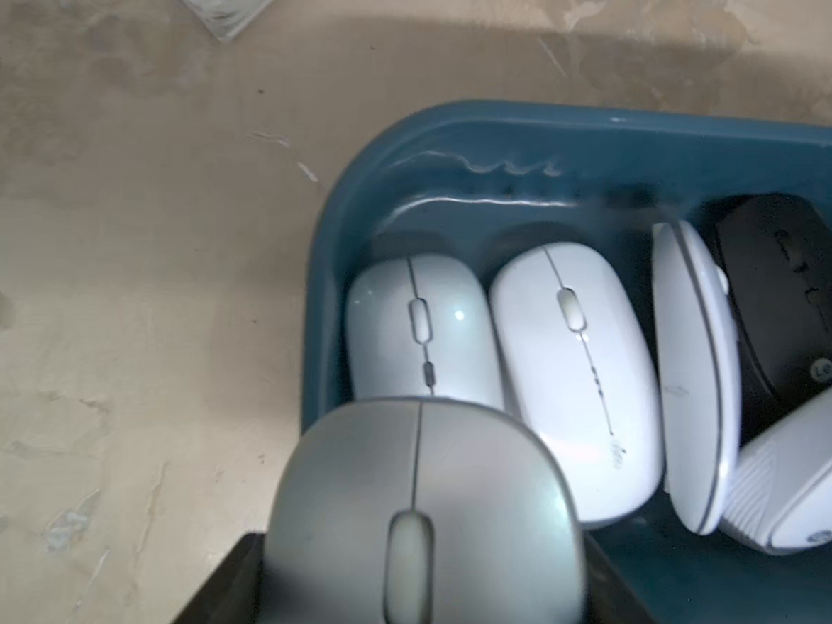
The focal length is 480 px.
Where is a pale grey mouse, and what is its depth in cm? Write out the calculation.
Position in the image: (423, 583)
Endpoints: (264, 561), (583, 561)
Apparent size = 583 − 264 = 319 px
Actual size ≈ 4.8 cm
Distance = focal length × actual size ÷ apparent size = 480 × 4.8 ÷ 319 = 7.2 cm
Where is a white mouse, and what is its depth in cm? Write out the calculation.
Position in the image: (579, 364)
Endpoints: (517, 403), (650, 361)
Apparent size = √((650 − 517)² + (403 − 361)²) = 139 px
Actual size ≈ 5.3 cm
Distance = focal length × actual size ÷ apparent size = 480 × 5.3 ÷ 139 = 18.3 cm
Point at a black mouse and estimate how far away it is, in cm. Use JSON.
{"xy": [806, 332], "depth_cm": 18.6}
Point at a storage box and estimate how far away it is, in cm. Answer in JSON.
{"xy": [479, 181], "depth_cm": 17.5}
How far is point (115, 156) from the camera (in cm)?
17.6
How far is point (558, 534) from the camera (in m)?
0.072
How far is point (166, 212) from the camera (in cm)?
17.9
